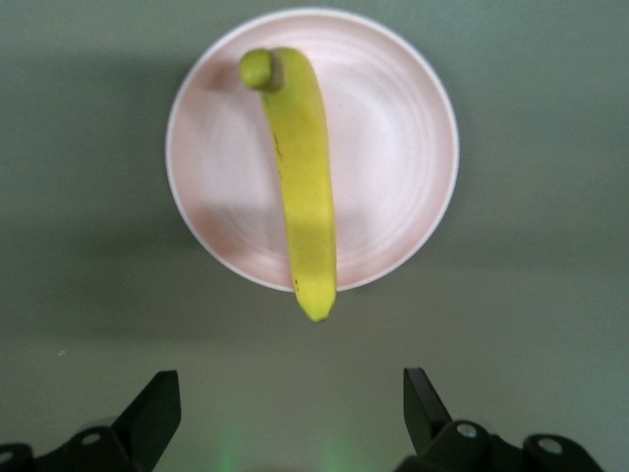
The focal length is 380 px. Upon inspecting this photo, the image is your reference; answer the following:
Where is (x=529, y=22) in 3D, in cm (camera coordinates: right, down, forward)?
(13.2, -13.4, 23.4)

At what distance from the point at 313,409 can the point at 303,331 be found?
0.11 metres

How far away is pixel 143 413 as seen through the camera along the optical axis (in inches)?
4.65

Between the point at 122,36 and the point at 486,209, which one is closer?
the point at 122,36

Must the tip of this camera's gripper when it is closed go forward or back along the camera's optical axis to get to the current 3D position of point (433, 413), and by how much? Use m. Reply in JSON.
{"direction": "back", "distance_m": 0.049}

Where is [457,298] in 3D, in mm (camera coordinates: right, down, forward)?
(124, 54, 335)

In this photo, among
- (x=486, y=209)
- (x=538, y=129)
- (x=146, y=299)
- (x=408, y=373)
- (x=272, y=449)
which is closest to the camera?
(x=408, y=373)

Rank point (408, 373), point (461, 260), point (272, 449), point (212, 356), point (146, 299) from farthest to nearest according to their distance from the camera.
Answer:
point (272, 449), point (212, 356), point (146, 299), point (461, 260), point (408, 373)

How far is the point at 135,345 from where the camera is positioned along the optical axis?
36.3 cm

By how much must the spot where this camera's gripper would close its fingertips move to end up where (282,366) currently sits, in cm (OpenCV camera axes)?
(-2.3, 6.7, 21.0)

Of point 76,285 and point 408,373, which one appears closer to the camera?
point 408,373

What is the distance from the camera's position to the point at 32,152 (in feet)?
0.90

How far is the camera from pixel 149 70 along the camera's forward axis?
0.814 ft

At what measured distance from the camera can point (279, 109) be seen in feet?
0.69

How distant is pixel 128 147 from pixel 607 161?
0.35 metres

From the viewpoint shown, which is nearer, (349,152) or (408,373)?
(408,373)

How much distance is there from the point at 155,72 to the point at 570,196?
31.3 cm

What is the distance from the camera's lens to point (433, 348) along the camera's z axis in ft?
1.19

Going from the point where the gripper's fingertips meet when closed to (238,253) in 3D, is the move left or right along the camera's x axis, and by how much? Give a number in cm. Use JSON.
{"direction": "left", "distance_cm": 5.0}

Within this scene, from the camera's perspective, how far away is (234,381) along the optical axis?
0.39 metres

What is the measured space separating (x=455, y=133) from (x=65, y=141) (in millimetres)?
271

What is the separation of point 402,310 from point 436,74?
196 mm

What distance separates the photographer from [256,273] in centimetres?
29.9

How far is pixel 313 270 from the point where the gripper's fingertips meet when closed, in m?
0.11

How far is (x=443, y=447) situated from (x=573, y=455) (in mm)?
30

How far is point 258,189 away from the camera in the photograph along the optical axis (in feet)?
0.91

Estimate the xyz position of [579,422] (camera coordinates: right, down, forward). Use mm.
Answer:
(288, 203, 414)
